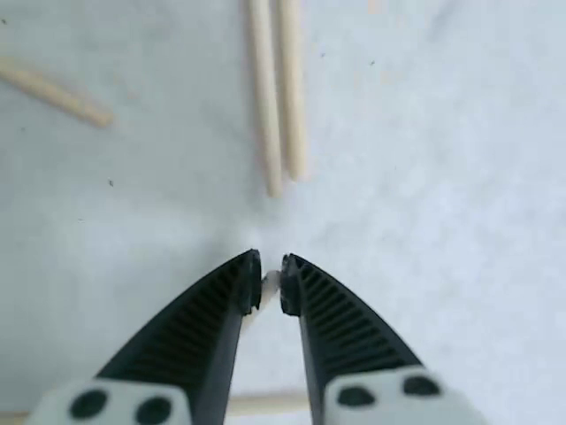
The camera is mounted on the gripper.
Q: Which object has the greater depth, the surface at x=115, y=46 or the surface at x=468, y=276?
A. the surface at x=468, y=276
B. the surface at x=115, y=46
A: A.
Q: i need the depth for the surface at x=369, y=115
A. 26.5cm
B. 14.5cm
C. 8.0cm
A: B.
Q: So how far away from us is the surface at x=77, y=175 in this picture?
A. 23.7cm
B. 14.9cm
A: B.
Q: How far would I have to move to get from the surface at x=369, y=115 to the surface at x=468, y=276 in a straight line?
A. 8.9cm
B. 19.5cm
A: A.
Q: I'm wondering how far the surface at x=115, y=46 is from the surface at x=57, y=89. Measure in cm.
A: 2.5cm
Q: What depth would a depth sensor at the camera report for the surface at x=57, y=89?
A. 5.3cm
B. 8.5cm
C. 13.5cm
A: C.
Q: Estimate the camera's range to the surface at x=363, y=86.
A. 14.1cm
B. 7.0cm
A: A.
